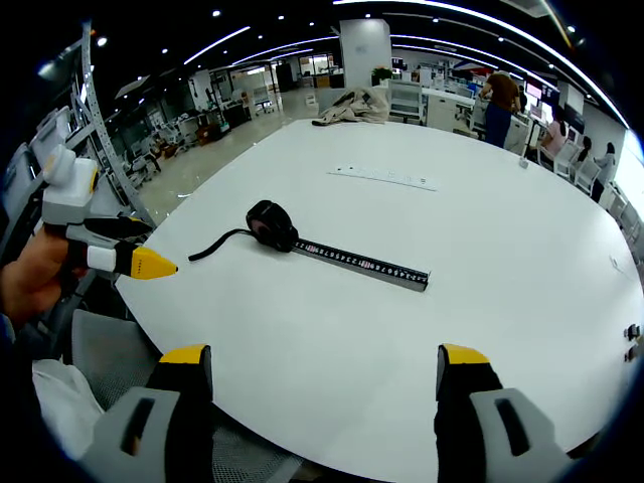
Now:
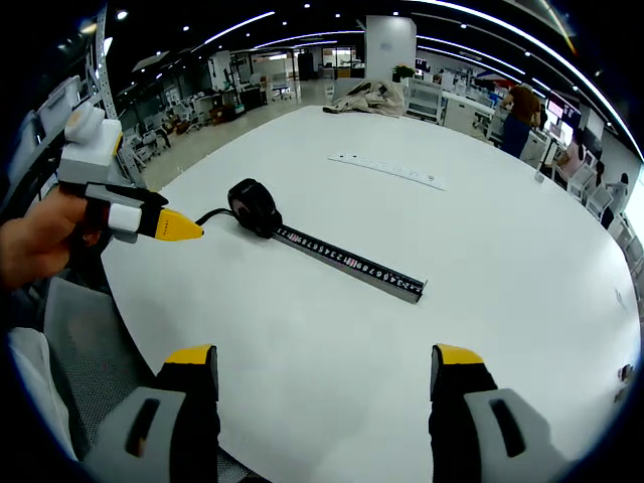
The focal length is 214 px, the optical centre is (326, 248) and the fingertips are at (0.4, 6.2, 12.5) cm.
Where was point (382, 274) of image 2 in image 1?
[393, 270]
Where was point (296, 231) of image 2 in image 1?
[312, 243]
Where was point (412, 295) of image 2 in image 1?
[420, 285]
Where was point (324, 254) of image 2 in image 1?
[341, 260]
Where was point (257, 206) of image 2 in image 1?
[276, 224]
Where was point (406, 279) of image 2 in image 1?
[412, 272]
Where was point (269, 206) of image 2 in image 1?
[286, 223]
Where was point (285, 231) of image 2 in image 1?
[302, 244]
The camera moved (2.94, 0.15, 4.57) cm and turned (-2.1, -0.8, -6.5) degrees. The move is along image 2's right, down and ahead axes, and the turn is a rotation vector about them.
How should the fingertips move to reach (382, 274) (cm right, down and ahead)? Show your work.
In image 1: (393, 270)
Lens distortion: too large to triangulate
Depth ≈ 27.1 cm
Right of the camera ≈ 7.4 cm
Down from the camera ≈ 3.4 cm
From the fingertips = (right, down, depth) − fingertips = (7.4, 3.4, 27.1) − (0.4, 6.2, 12.5) = (7.0, -2.8, 14.6) cm
Between the fingers? no
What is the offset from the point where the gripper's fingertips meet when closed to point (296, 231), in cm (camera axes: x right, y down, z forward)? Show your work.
In image 1: (312, 243)
Lens distortion: small
With the camera's turn undone = (312, 243) rotated by (2.1, 0.8, 6.5) degrees = (316, 234)
Parallax in x = 316 − 296 = 20 px
Pixels from centre = 316 − 326 = -10 px
Depth = (focal length × move right − pixels from centre × move ahead) ÷ parallax = (214 × 2.94 − (-10) × 4.57) ÷ 20 = (629.16 − (-45.7)) ÷ 20 = 674.86 ÷ 20 = 33.7 cm
Right of the camera = (x − centre x) × depth ÷ focal length = (296 − 326) × 33.7 ÷ 214 = -4.7 cm
Down from the camera = (y − centre y) × depth ÷ focal length = (231 − 248) × 33.7 ÷ 214 = -2.7 cm
From the fingertips = (right, down, depth) − fingertips = (-4.7, -2.7, 33.7) − (0.4, 6.2, 12.5) = (-5.1, -8.9, 21.2) cm
Between the fingers? no
